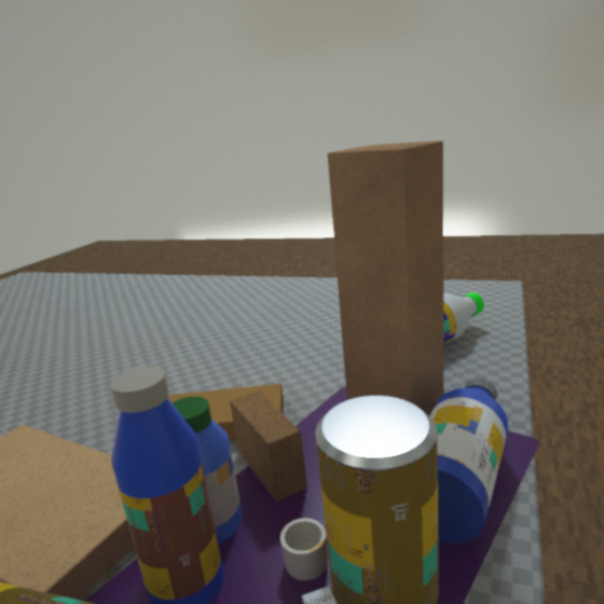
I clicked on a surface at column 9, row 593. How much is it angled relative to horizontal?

approximately 33 deg

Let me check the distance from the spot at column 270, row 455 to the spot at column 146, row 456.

approximately 13 centimetres

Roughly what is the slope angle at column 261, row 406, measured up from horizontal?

approximately 0 deg

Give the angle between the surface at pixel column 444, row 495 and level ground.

approximately 90 deg

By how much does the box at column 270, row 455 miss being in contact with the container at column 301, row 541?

approximately 5 centimetres

